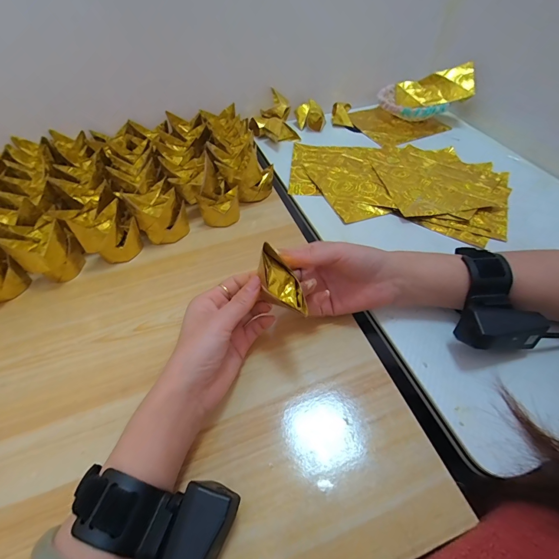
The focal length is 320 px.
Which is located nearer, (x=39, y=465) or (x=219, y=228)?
(x=39, y=465)

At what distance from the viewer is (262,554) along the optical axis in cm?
21.7

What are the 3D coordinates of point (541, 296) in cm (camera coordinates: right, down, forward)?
(23.2, 1.5, 28.4)

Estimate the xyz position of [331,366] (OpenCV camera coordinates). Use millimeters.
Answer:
(49, 82, 303)

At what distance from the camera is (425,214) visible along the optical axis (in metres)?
0.414

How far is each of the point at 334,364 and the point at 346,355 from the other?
15 millimetres

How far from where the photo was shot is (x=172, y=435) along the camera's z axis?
0.720 feet

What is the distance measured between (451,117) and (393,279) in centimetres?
48.7

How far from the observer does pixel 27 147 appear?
18.78 inches

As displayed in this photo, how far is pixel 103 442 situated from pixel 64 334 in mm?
127

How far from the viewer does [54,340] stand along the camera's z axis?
1.074 ft

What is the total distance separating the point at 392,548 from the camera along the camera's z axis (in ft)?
0.713

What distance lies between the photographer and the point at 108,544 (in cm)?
17.9

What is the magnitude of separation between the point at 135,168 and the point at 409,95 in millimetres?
492

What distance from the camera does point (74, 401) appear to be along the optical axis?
0.287 meters

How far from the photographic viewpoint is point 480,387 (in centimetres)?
27.7

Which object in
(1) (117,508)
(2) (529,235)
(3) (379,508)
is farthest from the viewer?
(2) (529,235)

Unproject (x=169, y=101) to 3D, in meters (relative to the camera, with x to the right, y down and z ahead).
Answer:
(-0.206, -0.333, 0.599)

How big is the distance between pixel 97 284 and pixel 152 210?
109 mm

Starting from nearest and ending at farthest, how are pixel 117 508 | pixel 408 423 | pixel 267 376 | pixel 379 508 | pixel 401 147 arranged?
pixel 117 508 → pixel 379 508 → pixel 408 423 → pixel 267 376 → pixel 401 147

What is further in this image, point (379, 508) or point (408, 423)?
point (408, 423)

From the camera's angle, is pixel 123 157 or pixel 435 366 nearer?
pixel 435 366

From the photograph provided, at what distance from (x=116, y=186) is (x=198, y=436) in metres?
0.326
